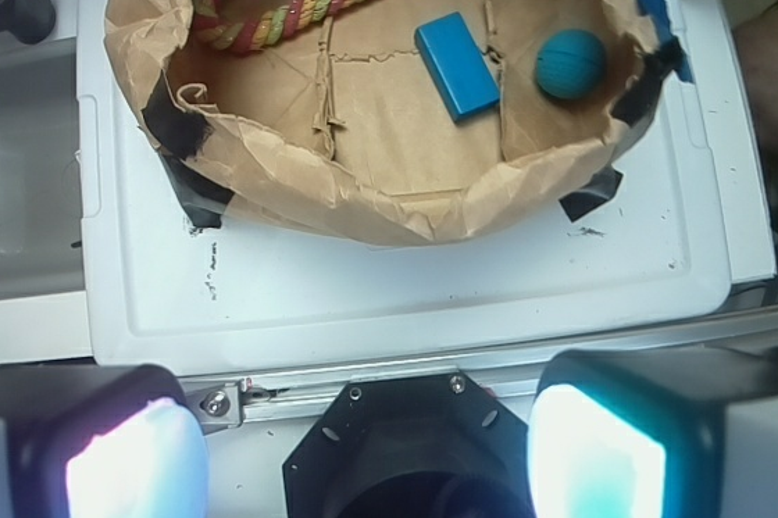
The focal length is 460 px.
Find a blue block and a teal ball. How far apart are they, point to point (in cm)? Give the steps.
Blue block: at (456, 64), depth ≈ 27.3 cm
Teal ball: at (570, 64), depth ≈ 25.4 cm
Offset across the image ≈ 6.1 cm
Depth offset = 27.3 − 25.4 = 1.9 cm
Total distance = √(offset across the image² + depth offset²) = √(6.1² + 1.9²) = 6.4 cm
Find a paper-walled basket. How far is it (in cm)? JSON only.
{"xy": [385, 204], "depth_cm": 15.6}
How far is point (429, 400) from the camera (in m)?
0.26
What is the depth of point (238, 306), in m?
0.29
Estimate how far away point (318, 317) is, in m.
0.28
